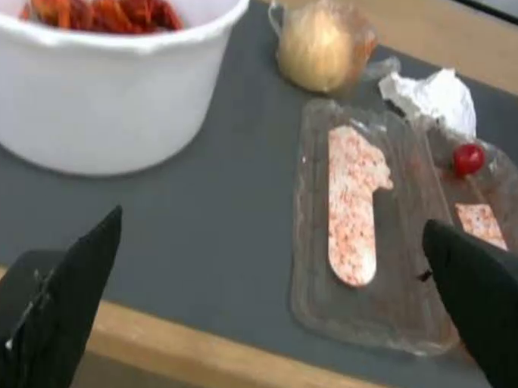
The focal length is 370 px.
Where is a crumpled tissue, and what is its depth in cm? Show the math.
Location: (436, 97)
Endpoints: (379, 82), (474, 108)
Size in pixels = √((474 - 379)² + (108 - 82)²) = 98 px
Physical size ≈ 10.5 cm
Distance from the camera = focal length · physical size / size in pixels = 370 · 10.5 / 98 = 39.6 cm
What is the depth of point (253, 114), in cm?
35.3
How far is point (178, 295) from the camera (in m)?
0.234
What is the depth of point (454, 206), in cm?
33.7
